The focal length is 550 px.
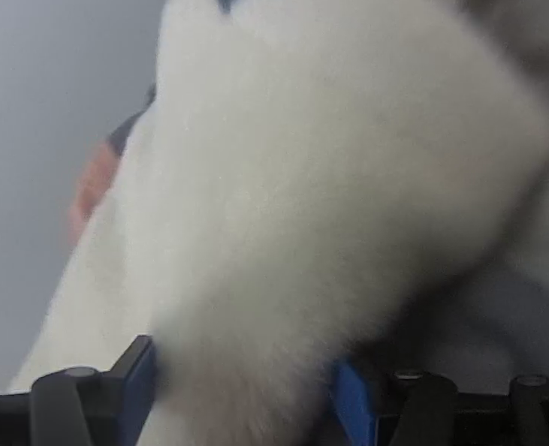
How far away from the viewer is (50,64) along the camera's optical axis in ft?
4.911

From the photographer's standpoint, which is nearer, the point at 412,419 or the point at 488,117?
the point at 412,419

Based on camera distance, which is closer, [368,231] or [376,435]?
[376,435]

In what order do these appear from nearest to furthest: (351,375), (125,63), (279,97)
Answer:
1. (351,375)
2. (279,97)
3. (125,63)

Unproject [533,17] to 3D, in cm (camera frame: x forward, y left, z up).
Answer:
(13.6, -7.3, 5.7)

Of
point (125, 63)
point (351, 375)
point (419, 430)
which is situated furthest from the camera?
point (125, 63)

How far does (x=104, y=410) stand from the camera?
9.3 centimetres

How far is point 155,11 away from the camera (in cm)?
152.1

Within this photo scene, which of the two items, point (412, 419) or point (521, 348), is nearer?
point (412, 419)

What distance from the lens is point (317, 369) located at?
12.0 centimetres

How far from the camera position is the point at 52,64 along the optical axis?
1.501 metres

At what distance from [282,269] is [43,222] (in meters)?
1.732

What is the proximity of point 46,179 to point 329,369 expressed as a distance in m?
1.686

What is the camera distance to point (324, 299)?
12.1 cm

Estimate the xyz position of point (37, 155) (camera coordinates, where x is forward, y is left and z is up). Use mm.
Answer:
(1595, 730, 210)

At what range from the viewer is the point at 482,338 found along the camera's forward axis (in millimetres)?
124

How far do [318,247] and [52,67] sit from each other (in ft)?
5.251

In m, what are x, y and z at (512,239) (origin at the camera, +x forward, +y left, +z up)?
(0.122, -0.056, -0.004)

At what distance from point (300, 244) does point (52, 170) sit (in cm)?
166.5

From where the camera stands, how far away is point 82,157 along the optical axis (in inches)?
64.38

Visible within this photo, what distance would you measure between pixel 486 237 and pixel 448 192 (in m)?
0.015

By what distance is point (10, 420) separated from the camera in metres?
0.084

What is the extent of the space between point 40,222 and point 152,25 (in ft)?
2.361
